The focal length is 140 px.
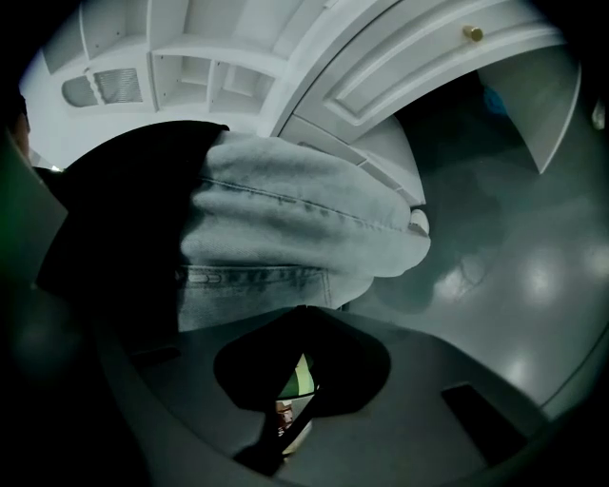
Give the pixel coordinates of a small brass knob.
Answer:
(473,33)

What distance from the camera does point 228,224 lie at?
12.3 cm

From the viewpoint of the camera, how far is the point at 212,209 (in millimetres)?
119

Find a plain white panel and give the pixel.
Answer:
(542, 94)

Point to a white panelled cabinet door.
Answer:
(429, 48)

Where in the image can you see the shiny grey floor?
(514, 277)
